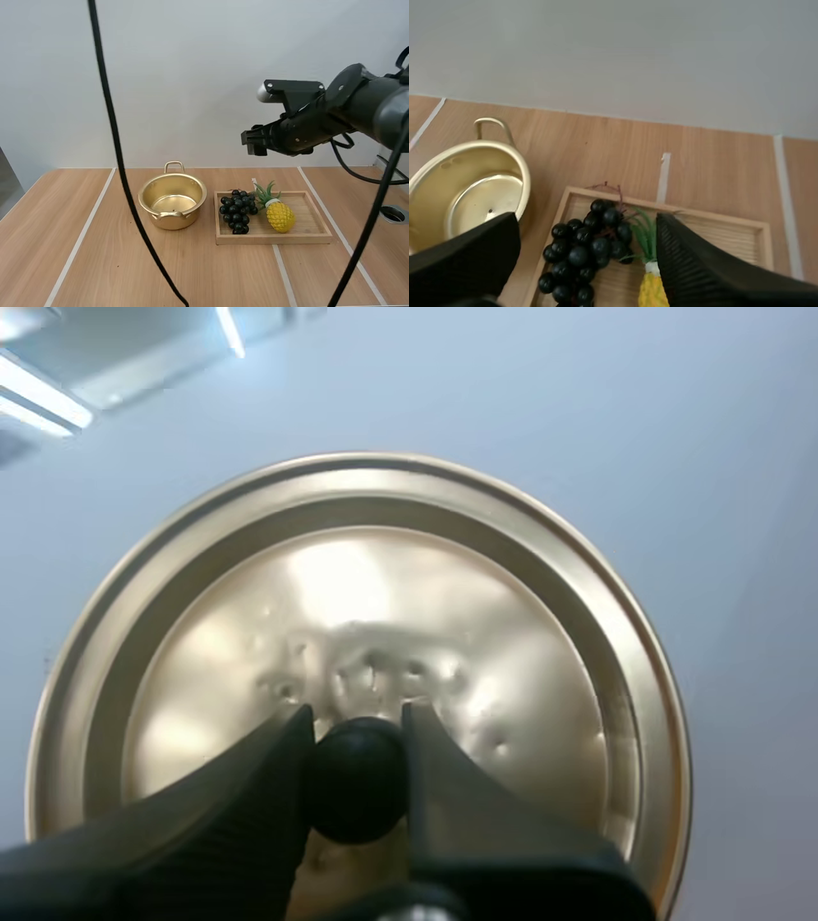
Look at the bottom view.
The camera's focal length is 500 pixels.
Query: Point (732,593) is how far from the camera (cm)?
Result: 48.8 cm
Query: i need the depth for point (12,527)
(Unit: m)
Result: 0.365 m
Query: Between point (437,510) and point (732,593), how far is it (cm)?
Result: 45.4 cm
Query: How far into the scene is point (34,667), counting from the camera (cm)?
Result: 37.6 cm
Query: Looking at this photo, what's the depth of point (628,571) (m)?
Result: 0.463 m
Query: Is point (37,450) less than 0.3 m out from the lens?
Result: no
